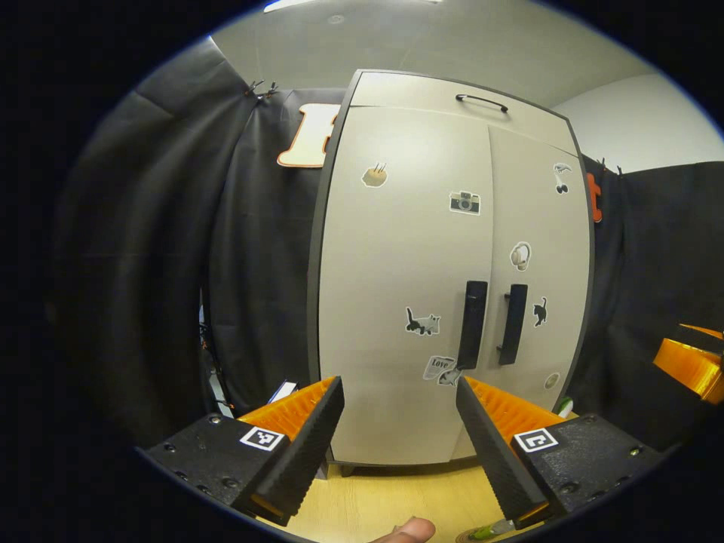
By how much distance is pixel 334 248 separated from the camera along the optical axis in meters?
0.336

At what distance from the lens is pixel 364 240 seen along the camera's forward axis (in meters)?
0.332

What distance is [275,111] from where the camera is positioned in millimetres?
690

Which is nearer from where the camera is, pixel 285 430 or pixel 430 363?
pixel 285 430

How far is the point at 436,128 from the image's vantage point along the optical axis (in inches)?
12.87

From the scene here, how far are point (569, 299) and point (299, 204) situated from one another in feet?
2.511

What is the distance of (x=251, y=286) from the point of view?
726 mm

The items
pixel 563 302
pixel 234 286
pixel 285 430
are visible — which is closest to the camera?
pixel 285 430

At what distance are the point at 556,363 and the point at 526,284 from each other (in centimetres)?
22.6

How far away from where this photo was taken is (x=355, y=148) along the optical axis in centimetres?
33.4

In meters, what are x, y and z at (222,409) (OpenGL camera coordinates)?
(-0.579, -0.591, -0.680)

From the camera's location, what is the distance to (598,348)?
661mm

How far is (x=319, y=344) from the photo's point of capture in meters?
0.341

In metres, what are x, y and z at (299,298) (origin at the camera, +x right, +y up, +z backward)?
(-0.200, -0.095, -0.746)

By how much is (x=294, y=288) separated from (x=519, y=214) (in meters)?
0.651

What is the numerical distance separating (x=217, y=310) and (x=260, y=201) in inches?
16.27

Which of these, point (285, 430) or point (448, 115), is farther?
point (448, 115)

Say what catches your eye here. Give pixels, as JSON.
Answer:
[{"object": "tabletop", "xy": [390, 506]}, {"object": "bottle", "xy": [483, 533]}]
